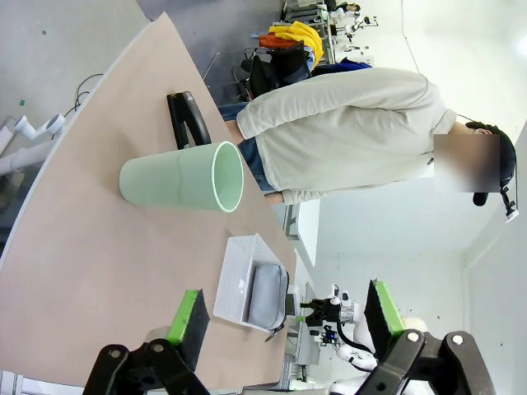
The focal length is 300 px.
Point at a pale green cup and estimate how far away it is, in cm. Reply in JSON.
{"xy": [200, 177], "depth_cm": 32.5}
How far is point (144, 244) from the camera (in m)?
0.434
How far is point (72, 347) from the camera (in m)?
0.286
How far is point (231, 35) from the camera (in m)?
2.766
